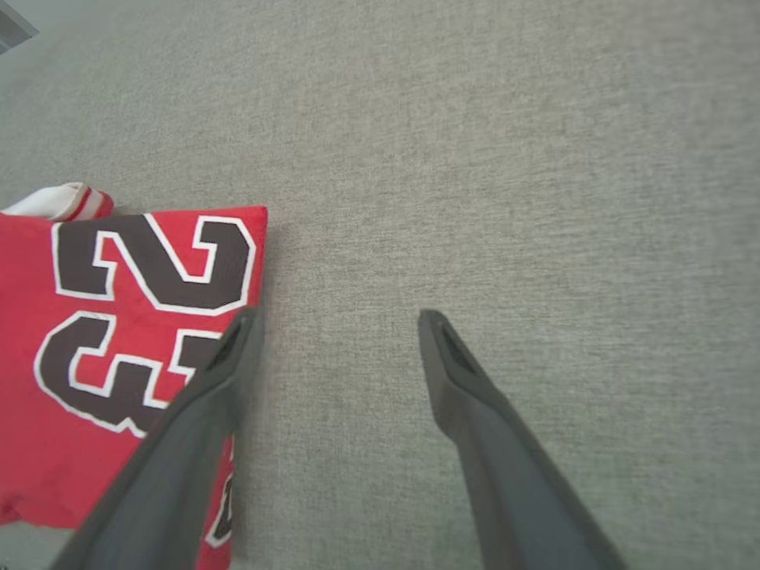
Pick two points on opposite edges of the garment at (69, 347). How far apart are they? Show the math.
Real span ≈ 15.8 cm
Edges: (47, 524), (89, 188)
Span in pixels = √((89 − 47)² + (524 − 188)²) = 339 px
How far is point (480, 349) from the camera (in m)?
0.13
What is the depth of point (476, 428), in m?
0.07
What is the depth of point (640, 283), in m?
0.12
